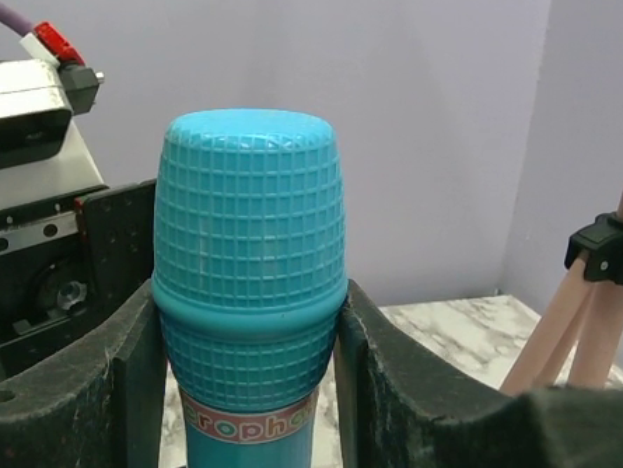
The depth of point x=403, y=132 minus the depth of point x=524, y=352 comes out to 496 mm.
The depth of point x=490, y=196 minus the depth of point x=49, y=412 comes out to 838 mm.
The depth of point x=515, y=178 minus the depth of point x=210, y=465 comes out to 774 mm.
Measured point to point, point x=101, y=217 and point x=210, y=465 are 129 mm apart.
In this image, the depth of point x=101, y=217 is roughly 224 mm.
Going straight from point x=403, y=132 to point x=515, y=178 covers 229 mm.
